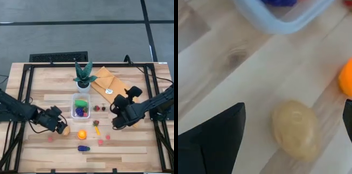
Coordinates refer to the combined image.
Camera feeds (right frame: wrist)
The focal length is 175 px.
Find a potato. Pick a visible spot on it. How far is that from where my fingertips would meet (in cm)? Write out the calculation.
Where the fingertips would meet: at (293, 109), depth ≈ 11.0 cm
Potato: at (296, 128), depth ≈ 15.3 cm
Ahead = object depth − fingertip depth = 15.3 − 11.0 = 4.3 cm
Right of the fingertips ≈ 0.7 cm
Down from the fingertips ≈ 2.4 cm
Total distance = √(ahead² + right² + down²) = √(4.3² + 0.7² + 2.4²) = 5.0 cm
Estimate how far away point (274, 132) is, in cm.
16.1
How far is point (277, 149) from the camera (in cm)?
17.9
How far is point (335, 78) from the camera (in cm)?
22.0
